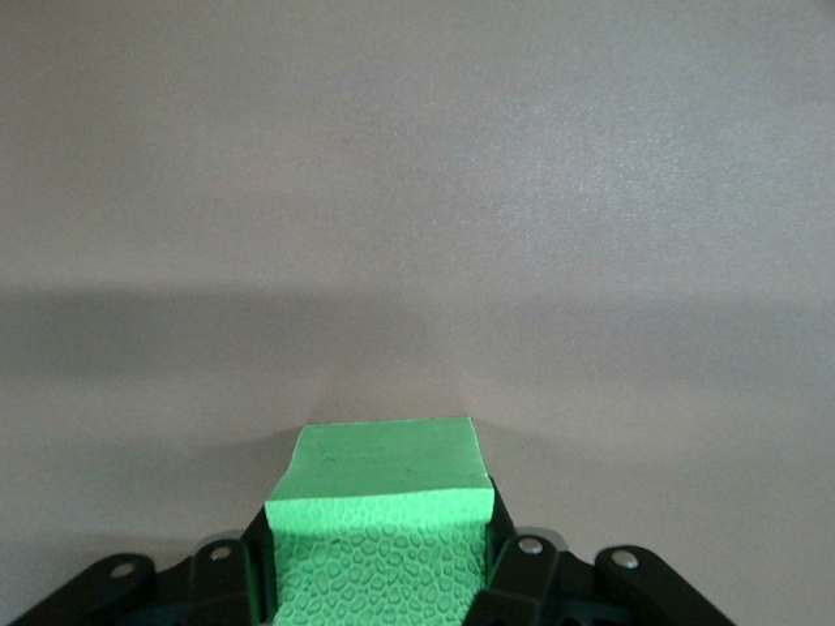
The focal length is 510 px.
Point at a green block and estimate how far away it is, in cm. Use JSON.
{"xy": [381, 505], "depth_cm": 12.5}
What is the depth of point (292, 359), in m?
0.17
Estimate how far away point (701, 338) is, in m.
0.18
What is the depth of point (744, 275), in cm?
17.9
